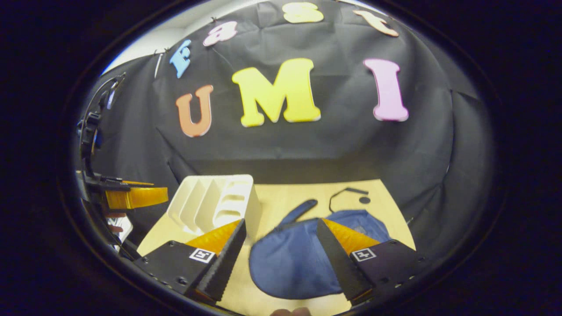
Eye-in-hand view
Q1. Checking: how far is the surface at column 351, row 84 from my camera right now?
A1. Approx. 0.421 meters

Q2. dist the surface at column 399, row 185 to the surface at column 219, row 124?
A2. Approx. 1.051 meters

Q3. Tell me the distance between the camera and the surface at column 286, row 131.
A3. Approx. 0.613 meters

Q4. At what distance from the camera does the surface at column 399, row 185 appear?
A4. Approx. 0.612 meters

Q5. Give me the depth of the surface at column 219, row 124.
A5. Approx. 0.654 meters

